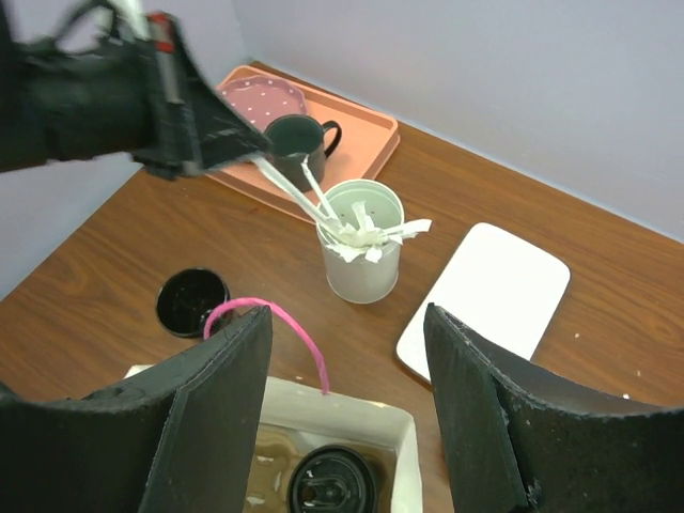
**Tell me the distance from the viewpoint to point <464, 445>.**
98 millimeters

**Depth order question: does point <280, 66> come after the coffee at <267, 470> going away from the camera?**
yes

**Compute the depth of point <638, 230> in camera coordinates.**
645 millimeters

